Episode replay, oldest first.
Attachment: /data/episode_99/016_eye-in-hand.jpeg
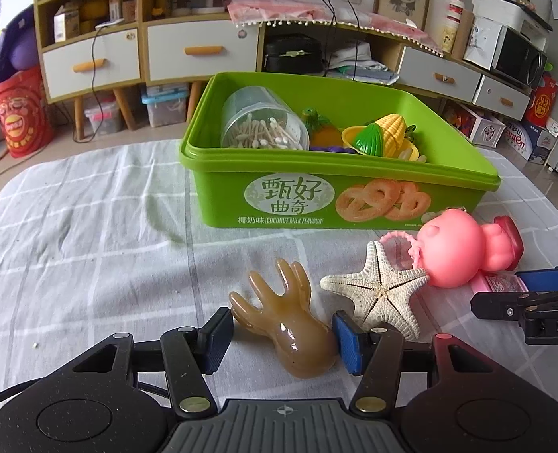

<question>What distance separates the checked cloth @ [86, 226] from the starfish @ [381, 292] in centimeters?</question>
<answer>21.9 centimetres</answer>
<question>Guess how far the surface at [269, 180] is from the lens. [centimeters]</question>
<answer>18.6 centimetres</answer>
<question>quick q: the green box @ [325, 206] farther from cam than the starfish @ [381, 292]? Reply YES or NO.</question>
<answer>YES</answer>
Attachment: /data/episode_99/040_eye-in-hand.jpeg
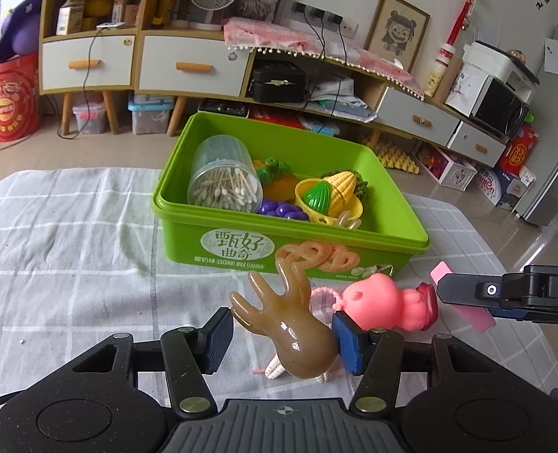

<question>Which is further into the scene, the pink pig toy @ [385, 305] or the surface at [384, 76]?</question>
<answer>the surface at [384, 76]</answer>
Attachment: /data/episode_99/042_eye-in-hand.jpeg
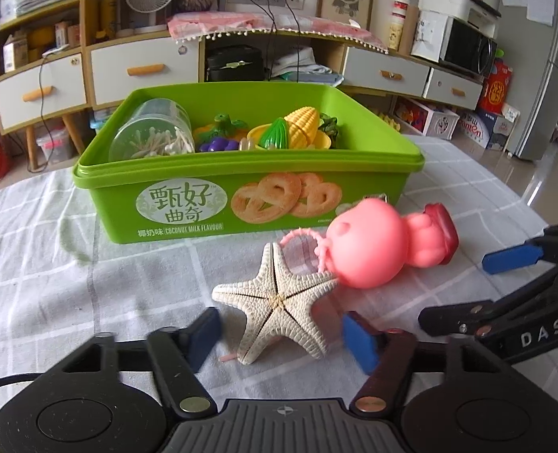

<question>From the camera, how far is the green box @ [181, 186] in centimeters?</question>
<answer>17.5 centimetres</answer>
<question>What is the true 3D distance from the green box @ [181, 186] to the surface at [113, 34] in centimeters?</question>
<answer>106.9 centimetres</answer>
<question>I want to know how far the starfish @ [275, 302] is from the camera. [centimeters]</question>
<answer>14.4 centimetres</answer>
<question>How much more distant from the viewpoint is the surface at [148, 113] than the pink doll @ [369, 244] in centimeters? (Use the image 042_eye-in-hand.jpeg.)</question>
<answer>5.5 centimetres</answer>
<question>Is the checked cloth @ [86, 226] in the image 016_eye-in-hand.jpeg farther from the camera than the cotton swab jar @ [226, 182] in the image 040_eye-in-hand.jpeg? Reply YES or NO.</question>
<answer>NO</answer>
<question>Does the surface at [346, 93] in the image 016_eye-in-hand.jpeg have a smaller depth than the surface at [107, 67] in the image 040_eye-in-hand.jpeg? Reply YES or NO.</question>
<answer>YES</answer>
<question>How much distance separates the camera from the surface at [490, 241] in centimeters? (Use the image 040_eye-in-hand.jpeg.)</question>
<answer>124.2 centimetres</answer>
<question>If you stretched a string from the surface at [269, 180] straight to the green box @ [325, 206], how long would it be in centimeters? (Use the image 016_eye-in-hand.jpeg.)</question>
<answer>4.5 centimetres</answer>
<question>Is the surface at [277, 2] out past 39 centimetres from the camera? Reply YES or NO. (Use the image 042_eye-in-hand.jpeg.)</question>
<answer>YES</answer>
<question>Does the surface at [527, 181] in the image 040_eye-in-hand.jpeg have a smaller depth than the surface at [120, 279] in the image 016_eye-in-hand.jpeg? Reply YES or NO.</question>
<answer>NO</answer>
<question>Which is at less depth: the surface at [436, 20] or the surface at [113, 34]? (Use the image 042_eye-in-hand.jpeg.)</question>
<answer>the surface at [113, 34]</answer>
